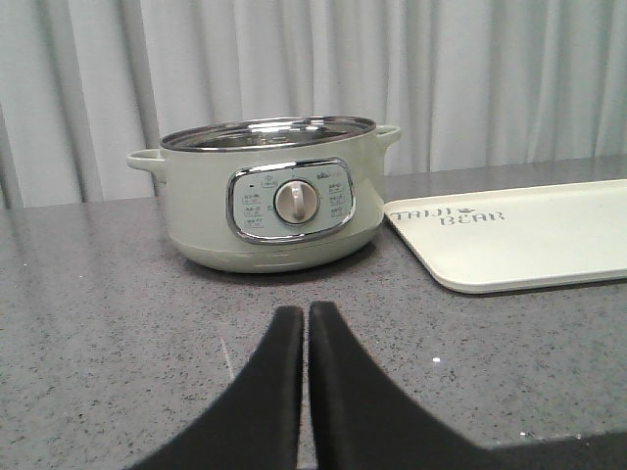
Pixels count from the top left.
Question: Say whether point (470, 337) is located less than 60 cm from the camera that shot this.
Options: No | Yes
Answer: Yes

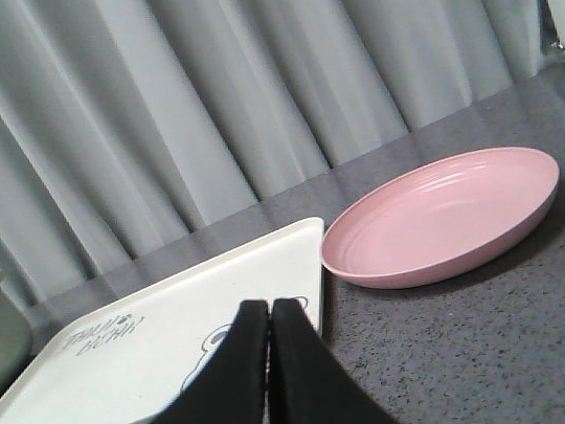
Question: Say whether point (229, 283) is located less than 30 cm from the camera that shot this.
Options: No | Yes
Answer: No

